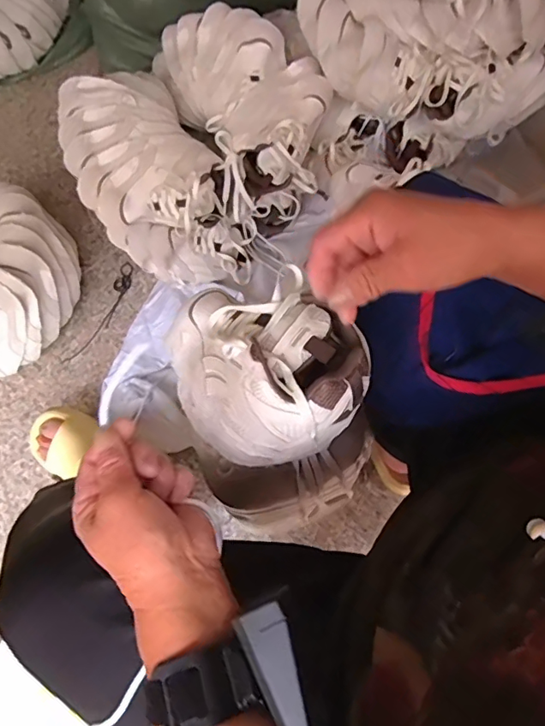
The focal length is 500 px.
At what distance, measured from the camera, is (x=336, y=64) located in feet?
2.59

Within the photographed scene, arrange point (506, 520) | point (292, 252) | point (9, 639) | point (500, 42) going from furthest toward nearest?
point (292, 252) → point (500, 42) → point (9, 639) → point (506, 520)

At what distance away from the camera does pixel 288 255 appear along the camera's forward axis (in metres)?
0.96

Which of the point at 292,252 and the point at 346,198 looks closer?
the point at 346,198

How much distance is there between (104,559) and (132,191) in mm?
614

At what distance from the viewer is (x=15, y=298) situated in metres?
0.81

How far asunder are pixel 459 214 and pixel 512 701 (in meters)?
0.23

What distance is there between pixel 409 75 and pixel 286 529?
0.75 m

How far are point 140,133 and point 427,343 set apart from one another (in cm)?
59.8

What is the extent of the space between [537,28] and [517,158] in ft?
0.93

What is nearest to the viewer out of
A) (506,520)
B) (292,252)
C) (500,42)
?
(506,520)

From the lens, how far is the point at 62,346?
942 millimetres

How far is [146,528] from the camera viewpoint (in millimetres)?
296

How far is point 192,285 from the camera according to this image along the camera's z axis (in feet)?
3.09

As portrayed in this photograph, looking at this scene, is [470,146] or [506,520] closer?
[506,520]

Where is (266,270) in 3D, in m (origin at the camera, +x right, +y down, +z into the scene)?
(-0.012, -0.178, 0.956)

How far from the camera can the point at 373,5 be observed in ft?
2.45

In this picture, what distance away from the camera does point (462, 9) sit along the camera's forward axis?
70.1 centimetres

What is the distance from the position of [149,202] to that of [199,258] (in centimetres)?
14.1

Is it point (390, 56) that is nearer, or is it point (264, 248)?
point (390, 56)

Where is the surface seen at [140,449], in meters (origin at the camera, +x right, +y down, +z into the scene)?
(-0.090, 0.059, 0.339)

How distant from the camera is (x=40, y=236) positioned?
0.85 m

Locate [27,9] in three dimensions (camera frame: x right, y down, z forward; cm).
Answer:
(-56.3, -81.3, 115.1)
